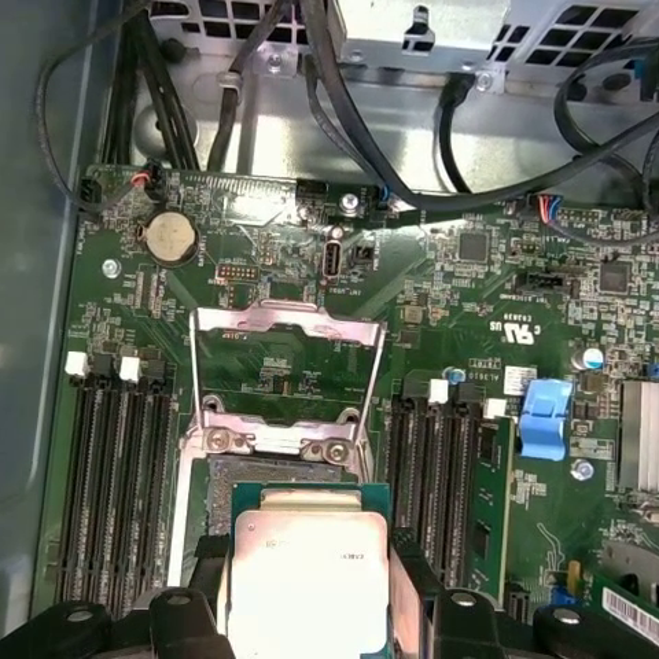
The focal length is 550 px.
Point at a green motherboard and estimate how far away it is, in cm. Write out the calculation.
Pixel: (489, 305)
Endpoints: (58, 393), (622, 393)
Size in pixels = 622 - 58 = 564 px
Actual size: about 22.5 cm
Depth = focal length * actual size / size in pixels = 550 * 22.5 / 564 = 21.9 cm
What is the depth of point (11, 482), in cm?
19.3
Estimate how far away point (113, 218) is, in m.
0.225
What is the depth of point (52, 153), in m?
0.202
